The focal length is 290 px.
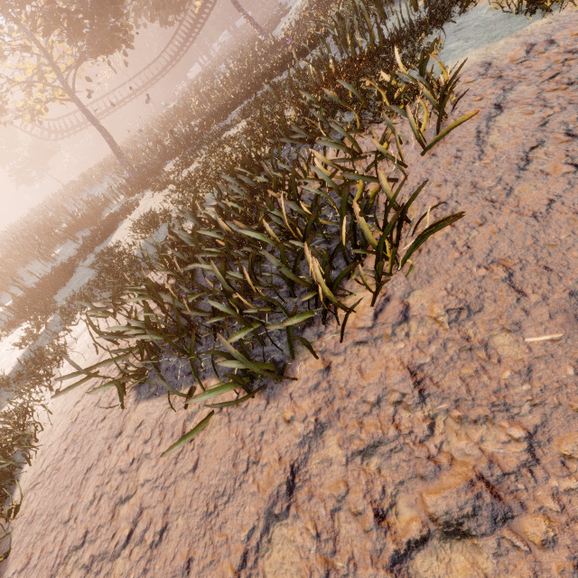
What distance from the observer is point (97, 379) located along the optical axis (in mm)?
5160

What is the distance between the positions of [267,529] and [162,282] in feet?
17.9

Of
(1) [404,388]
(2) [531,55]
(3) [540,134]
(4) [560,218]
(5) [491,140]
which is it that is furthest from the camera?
(2) [531,55]

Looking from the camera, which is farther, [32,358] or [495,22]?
[32,358]

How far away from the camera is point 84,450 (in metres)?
4.03

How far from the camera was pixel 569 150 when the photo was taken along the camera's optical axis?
277cm

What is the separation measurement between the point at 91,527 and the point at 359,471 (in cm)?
306

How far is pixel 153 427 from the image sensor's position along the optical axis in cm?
354

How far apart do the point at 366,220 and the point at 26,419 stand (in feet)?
23.8

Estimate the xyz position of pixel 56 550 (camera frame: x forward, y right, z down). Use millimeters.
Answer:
(3137, -2524, 2838)

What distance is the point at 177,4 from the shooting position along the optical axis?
27609mm

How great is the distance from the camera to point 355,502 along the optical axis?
1.92 metres

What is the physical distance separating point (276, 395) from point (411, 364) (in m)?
1.29

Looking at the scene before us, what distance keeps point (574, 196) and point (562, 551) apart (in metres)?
2.52

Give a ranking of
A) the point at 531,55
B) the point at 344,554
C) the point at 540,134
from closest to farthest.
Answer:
the point at 344,554 < the point at 540,134 < the point at 531,55

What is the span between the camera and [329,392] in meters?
2.53

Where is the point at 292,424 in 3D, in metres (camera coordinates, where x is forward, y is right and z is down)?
(2.54, 0.03, 1.19)

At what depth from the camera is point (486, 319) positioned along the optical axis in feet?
7.11

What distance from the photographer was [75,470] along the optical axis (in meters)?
3.85

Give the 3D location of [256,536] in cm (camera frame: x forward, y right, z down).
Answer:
(214, -24, 183)

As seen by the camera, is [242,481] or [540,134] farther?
[540,134]

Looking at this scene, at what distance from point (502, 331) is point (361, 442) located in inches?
50.5

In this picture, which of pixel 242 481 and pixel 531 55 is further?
pixel 531 55
